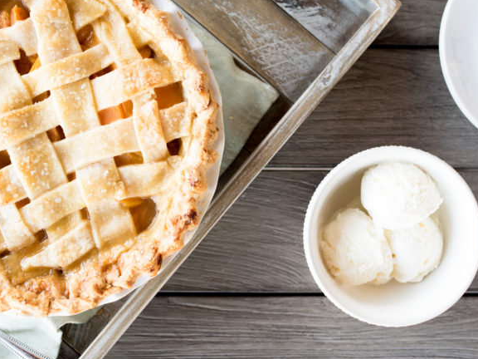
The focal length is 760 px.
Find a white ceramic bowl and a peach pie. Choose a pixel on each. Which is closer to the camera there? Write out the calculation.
White ceramic bowl: at (396, 292), depth: about 56.1 cm
Peach pie: at (31, 132), depth: about 48.8 cm
Comparison: 48.8 < 56.1
Answer: peach pie
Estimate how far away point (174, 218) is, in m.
0.48
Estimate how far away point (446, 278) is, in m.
0.55
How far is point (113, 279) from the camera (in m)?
0.49
